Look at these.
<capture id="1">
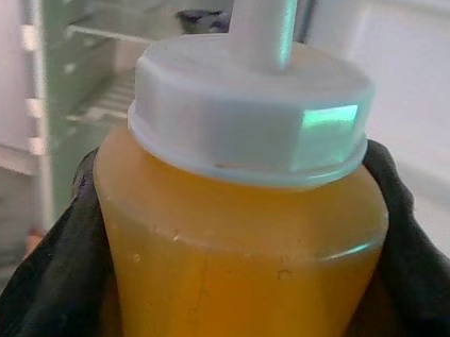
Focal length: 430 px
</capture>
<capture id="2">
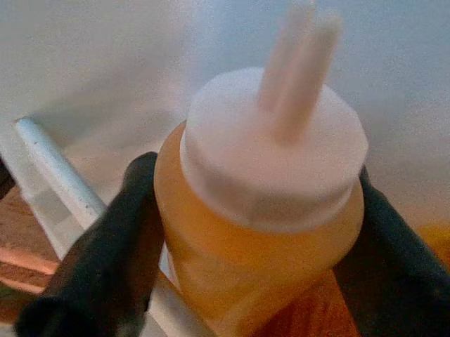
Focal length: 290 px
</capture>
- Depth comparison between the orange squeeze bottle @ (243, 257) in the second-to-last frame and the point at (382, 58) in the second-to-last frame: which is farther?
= point at (382, 58) in the second-to-last frame
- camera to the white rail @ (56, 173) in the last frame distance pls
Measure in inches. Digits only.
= 4.1
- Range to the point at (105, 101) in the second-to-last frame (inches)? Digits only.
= 33.8
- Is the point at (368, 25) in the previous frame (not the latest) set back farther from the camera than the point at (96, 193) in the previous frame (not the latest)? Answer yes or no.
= Yes
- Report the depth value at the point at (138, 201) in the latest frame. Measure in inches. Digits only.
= 2.6
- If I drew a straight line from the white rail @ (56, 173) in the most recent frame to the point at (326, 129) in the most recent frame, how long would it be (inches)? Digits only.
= 3.8
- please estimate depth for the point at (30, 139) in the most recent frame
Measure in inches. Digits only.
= 4.5
